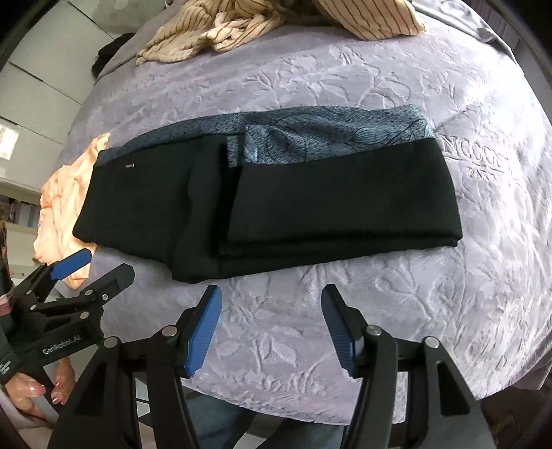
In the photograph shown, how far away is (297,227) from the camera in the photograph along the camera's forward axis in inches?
7.06

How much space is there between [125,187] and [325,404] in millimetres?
410

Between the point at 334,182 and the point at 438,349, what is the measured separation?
0.16 metres

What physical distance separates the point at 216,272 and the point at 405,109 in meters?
0.28

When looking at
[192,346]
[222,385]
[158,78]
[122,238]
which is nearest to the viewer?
[192,346]

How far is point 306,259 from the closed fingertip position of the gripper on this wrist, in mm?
75

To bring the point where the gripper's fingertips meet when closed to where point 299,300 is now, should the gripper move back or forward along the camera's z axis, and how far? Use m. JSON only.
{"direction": "forward", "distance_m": 0.069}

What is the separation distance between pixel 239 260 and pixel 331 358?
0.454ft

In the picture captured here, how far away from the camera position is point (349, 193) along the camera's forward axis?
0.18m

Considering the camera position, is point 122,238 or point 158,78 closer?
point 122,238

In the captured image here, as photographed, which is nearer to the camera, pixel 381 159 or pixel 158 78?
pixel 381 159

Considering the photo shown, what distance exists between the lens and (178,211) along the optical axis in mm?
247

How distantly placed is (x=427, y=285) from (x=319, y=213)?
124mm

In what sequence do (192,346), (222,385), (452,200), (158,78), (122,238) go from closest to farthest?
(192,346) → (452,200) → (222,385) → (122,238) → (158,78)

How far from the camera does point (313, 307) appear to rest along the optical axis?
0.19m

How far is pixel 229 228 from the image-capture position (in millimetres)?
190

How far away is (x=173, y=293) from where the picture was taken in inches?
9.62

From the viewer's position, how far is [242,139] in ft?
0.77

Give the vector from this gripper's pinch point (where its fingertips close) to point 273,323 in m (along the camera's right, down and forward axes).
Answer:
(0.000, 0.053, 0.077)

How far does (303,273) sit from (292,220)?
5.4 cm

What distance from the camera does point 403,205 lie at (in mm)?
161

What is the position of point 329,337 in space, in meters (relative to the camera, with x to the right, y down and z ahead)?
(0.057, 0.102, 0.189)

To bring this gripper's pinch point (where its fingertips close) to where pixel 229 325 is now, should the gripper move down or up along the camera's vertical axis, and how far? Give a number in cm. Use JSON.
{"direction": "down", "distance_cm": 6.4}

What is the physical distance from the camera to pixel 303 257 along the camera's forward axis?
0.638 feet

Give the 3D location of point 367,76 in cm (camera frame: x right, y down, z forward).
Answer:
(13.0, -21.6, 20.7)

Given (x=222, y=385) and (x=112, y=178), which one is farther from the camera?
(x=112, y=178)

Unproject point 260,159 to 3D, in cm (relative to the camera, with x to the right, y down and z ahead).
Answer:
(-1.3, -8.1, 21.7)
